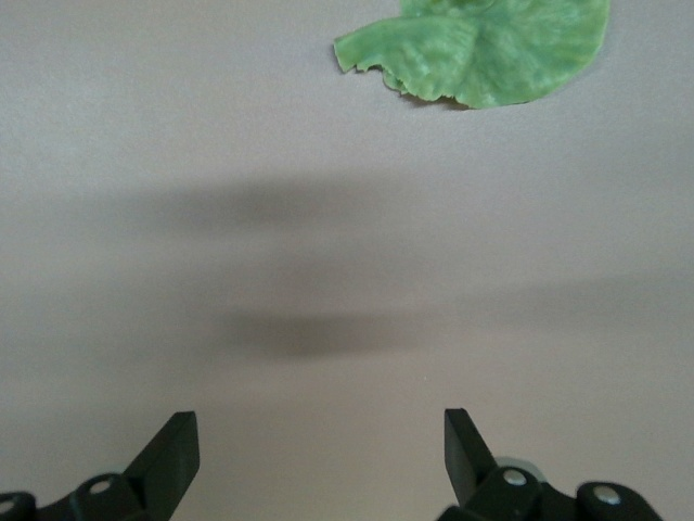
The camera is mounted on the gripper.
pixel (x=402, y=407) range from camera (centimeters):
30.3
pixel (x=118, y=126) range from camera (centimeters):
25.5
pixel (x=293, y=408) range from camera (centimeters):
30.7
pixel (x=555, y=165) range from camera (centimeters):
25.0
